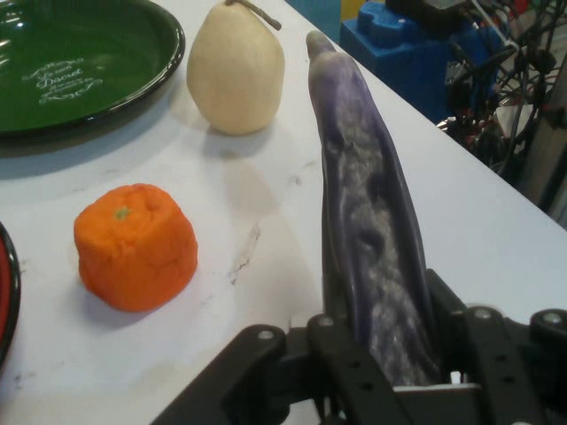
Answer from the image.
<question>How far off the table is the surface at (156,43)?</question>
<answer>0.7 inches</answer>
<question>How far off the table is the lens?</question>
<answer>9.8 inches</answer>
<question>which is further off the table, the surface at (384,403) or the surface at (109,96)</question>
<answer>the surface at (384,403)</answer>
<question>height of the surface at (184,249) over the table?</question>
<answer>1.0 inches</answer>
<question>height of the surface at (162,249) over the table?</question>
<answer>1.4 inches</answer>
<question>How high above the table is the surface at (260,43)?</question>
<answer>2.8 inches</answer>
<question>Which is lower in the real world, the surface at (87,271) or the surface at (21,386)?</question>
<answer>the surface at (21,386)</answer>
